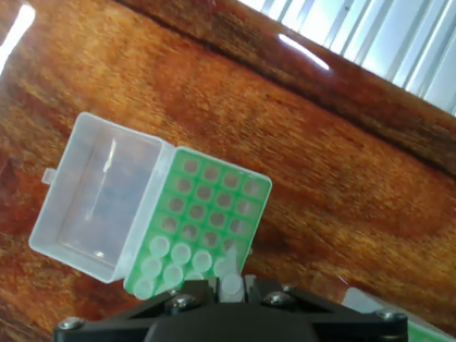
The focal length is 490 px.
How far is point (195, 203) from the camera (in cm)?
39.9
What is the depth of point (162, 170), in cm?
40.8
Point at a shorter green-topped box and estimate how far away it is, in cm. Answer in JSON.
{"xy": [152, 205], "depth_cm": 40.5}
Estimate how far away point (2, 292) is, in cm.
51.6
